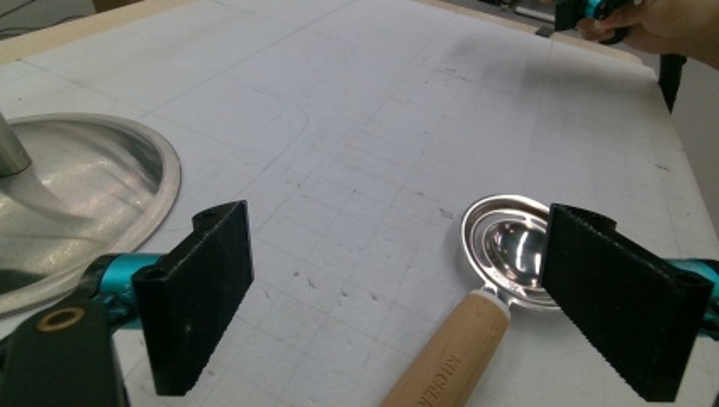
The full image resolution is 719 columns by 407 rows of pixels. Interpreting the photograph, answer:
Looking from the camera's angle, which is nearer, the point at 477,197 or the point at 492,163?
the point at 477,197

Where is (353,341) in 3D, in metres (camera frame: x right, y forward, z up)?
(-0.003, 0.157, -0.059)

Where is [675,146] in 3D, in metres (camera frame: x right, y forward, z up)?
(0.271, 0.314, 0.049)

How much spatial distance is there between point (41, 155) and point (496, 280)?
25.8 cm

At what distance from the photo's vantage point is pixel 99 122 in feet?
0.775

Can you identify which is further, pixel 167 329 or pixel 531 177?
pixel 531 177

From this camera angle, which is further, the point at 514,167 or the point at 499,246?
the point at 514,167

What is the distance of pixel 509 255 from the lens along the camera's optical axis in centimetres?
19.4

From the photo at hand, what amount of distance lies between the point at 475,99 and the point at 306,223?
0.211 m

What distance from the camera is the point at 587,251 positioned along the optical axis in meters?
0.084

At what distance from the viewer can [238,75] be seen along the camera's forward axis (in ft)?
1.001

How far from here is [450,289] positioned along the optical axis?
18.2 centimetres

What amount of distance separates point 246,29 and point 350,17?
12.7 cm

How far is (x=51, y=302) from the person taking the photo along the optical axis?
6.09 inches

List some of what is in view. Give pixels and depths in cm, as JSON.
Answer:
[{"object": "handle", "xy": [450, 356], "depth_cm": 14.0}]

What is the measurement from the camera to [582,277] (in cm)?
8.6

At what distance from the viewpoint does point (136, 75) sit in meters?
0.287

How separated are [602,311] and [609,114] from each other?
336 millimetres
